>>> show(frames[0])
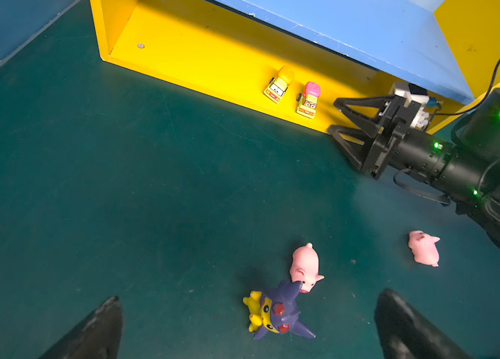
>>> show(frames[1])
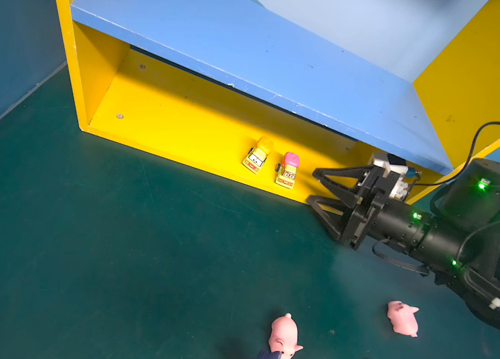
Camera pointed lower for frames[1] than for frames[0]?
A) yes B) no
B
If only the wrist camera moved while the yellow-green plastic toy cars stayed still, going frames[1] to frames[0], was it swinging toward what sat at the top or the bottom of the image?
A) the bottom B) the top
A
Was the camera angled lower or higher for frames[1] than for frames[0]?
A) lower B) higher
B
